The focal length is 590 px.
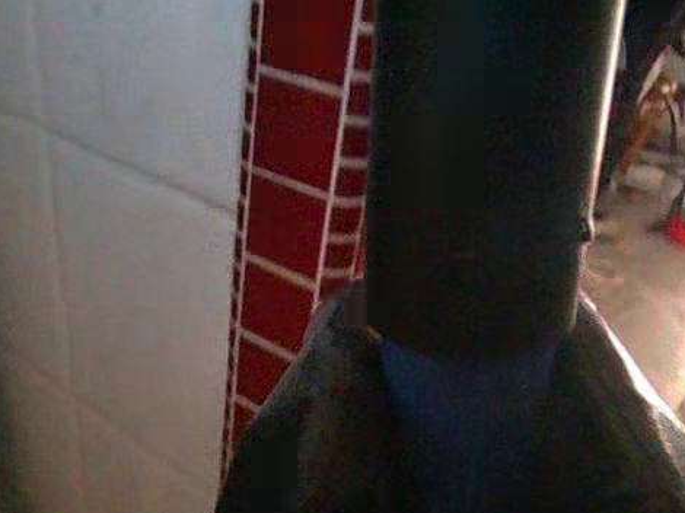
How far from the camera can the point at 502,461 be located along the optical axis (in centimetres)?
6.5

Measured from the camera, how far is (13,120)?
37.5cm

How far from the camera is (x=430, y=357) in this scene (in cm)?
6.3

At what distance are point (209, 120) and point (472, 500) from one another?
0.793ft

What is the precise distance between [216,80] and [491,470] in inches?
9.36

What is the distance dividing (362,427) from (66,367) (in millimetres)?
439

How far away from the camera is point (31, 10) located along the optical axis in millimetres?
325

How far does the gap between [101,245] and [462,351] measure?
13.39 inches

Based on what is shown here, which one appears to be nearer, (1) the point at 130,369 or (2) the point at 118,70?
(2) the point at 118,70

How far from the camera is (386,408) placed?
0.217 ft

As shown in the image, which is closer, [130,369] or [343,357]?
[343,357]

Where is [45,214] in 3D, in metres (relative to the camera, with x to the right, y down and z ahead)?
(-0.186, -0.026, 0.391)

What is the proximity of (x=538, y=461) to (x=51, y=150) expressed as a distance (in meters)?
0.36

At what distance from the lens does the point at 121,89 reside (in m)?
0.30

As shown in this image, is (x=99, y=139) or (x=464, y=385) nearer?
(x=464, y=385)

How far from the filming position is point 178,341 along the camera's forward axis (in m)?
0.35

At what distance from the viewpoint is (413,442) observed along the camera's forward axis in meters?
0.07

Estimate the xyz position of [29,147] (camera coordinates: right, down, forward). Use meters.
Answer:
(-0.187, -0.065, 0.375)

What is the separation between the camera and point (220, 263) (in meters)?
0.31

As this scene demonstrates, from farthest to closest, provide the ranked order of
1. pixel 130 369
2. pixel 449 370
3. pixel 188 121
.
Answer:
1. pixel 130 369
2. pixel 188 121
3. pixel 449 370

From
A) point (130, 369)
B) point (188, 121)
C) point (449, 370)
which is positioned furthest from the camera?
point (130, 369)

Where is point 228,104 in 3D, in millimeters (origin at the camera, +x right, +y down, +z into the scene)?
(-50, -67, 270)
